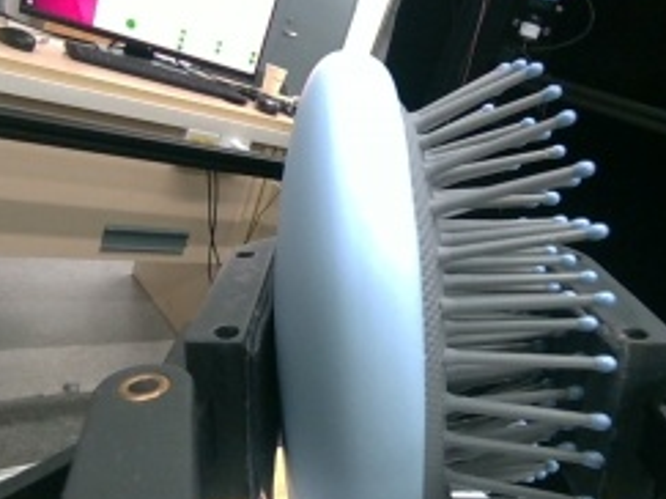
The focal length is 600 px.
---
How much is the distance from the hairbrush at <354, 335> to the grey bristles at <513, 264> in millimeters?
36
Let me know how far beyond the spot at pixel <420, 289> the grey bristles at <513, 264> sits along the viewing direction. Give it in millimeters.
22
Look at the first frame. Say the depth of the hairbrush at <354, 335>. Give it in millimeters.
71
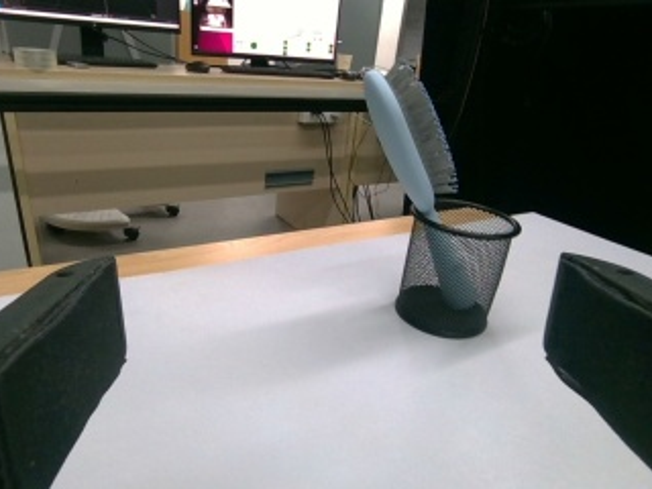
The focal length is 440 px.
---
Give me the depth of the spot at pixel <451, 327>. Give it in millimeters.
384
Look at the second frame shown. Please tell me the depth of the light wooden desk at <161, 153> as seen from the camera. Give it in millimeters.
1403
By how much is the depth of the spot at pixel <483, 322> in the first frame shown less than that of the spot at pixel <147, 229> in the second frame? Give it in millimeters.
1938
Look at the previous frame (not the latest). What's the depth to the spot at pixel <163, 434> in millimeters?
63
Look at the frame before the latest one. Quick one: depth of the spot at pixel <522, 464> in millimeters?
84
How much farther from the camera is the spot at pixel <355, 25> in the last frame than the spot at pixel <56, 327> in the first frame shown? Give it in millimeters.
3398
